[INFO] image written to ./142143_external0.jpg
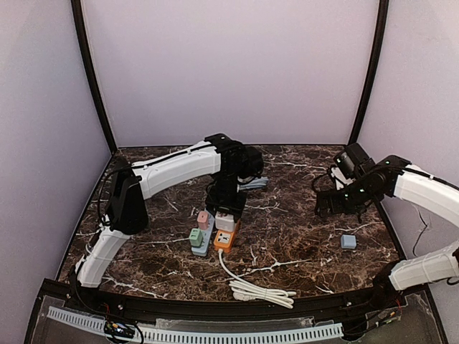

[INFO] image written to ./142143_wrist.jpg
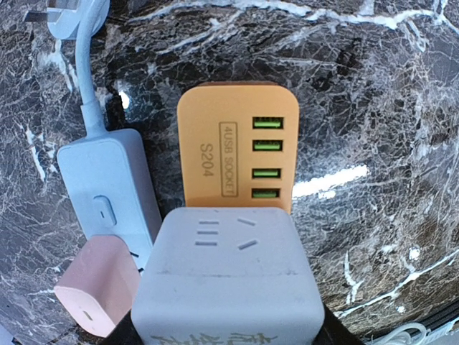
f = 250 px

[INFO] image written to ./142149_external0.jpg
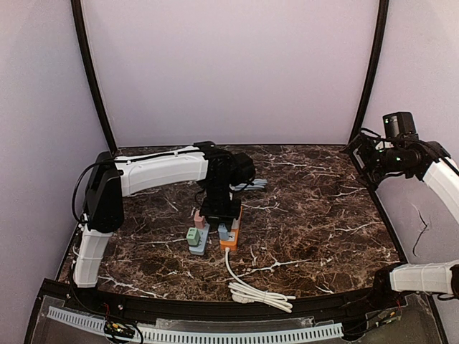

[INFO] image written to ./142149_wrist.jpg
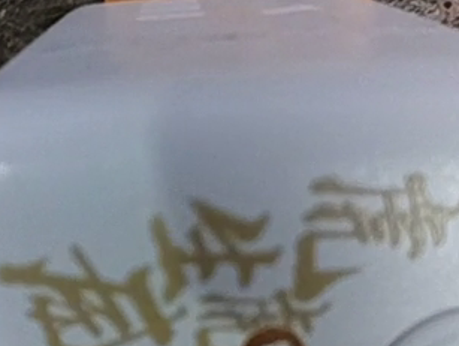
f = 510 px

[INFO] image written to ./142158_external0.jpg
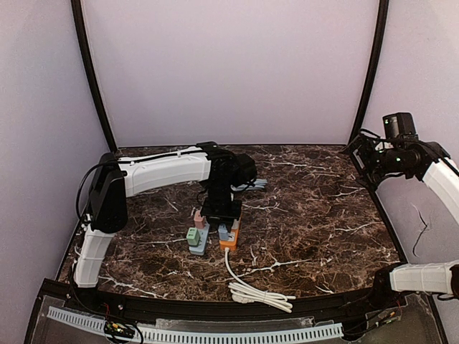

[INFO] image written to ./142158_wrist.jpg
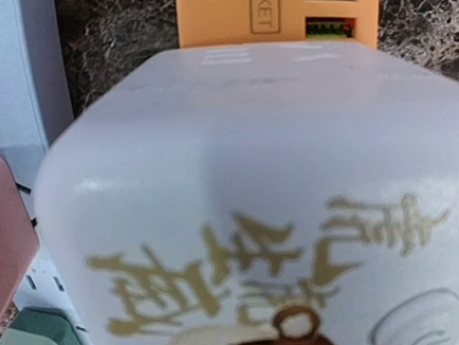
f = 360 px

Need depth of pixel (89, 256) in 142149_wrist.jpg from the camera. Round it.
0.04 m.
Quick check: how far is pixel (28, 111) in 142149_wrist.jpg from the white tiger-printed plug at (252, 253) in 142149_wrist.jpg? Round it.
0.02 m.
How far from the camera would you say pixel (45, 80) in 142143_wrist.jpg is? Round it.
0.12 m.
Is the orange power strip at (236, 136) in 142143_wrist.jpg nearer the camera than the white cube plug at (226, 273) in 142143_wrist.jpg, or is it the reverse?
The white cube plug.
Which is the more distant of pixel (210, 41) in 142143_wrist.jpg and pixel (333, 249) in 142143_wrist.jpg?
Pixel (333, 249) in 142143_wrist.jpg.
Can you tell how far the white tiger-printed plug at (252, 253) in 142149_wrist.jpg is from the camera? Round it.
0.04 m.
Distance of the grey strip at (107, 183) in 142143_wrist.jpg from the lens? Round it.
0.11 m.
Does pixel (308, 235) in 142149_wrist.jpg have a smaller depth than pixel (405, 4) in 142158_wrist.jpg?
Yes.
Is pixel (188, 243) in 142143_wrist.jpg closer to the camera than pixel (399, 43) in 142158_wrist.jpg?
Yes.
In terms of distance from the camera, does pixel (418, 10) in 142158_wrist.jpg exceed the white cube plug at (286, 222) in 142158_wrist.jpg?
Yes.
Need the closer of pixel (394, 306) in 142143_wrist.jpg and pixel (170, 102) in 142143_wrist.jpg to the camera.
Pixel (170, 102) in 142143_wrist.jpg.
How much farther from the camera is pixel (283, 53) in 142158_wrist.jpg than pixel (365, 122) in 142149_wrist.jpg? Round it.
0.03 m.
